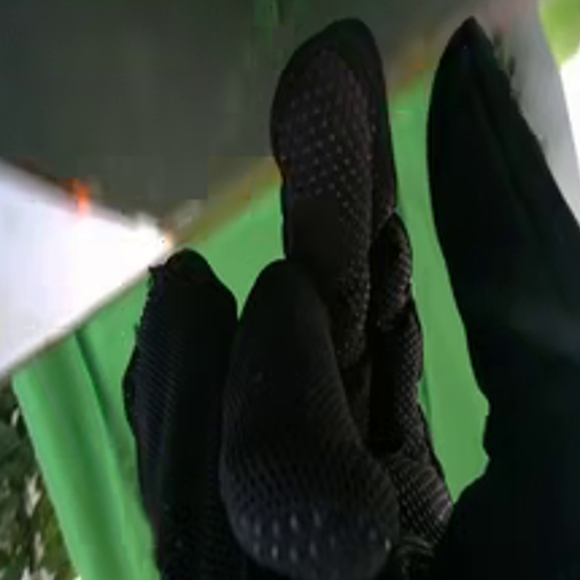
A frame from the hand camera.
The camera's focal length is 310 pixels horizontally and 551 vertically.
Question: Which has the lower depth value, point 12,486 or point 432,298?
Answer: Point 432,298.

Question: distance from camera to point 446,443? [feet] Roughly is fine.
Answer: Approx. 4 feet.

Question: Which one's nearer, point 20,535 or point 41,387?
Answer: Point 41,387.

Question: Please compute the straight-line distance between point 22,484 and point 432,298. [feet] Roughly is fine.
Answer: Approx. 10 feet.

Question: How far is point 20,535 from point 446,443? [feet] Roughly is fine.
Answer: Approx. 10 feet.

Question: Work out how far point 22,484 is from the camera's viewpoint. [feet] Roughly is fine.
Answer: Approx. 8 feet.

Question: Work out how far point 44,397 is from the camera's viewpoint. [feet] Roughly is fine.
Answer: Approx. 4 feet.

